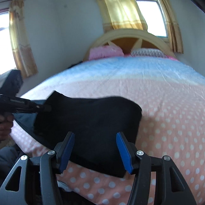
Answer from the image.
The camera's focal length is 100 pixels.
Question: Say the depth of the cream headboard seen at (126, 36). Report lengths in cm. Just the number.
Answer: 141.6

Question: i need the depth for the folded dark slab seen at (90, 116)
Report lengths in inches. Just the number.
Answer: 6.4

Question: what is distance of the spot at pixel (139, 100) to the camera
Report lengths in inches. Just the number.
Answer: 9.3

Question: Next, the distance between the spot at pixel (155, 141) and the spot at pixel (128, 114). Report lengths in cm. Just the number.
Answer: 6.8

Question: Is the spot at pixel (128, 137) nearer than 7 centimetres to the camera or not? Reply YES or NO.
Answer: NO.

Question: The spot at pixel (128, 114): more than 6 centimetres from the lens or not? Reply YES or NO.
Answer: YES.

